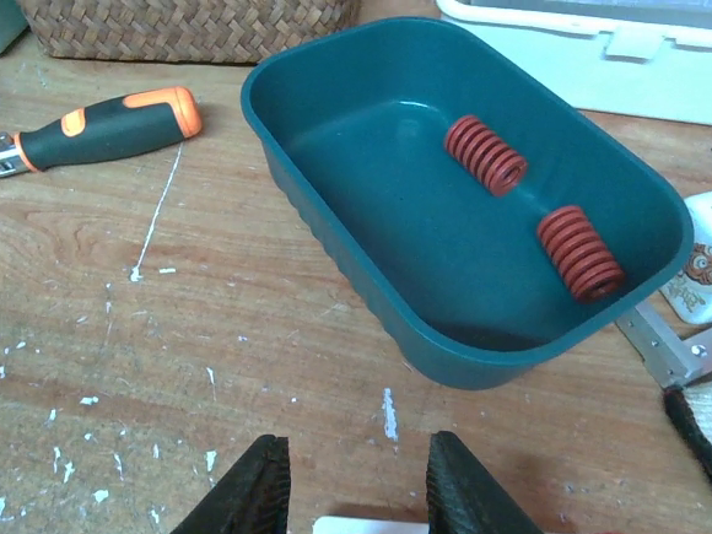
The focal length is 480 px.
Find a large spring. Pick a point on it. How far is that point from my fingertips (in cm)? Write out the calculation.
Where the fingertips would meet: pixel (360, 456), depth ≈ 9.6 cm
Large spring: pixel (473, 144), depth ≈ 31.3 cm
Forward = object depth - fingertip depth = 31.3 - 9.6 = 21.7 cm
Right of the fingertips ≈ 7.7 cm
Down from the fingertips ≈ -13.0 cm
Distance = √(forward² + right² + down²) = √(21.7² + 7.7² + (-13.0)²) = 26.4 cm
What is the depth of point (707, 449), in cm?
22.5
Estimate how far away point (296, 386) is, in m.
0.250
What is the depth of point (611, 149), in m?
0.258
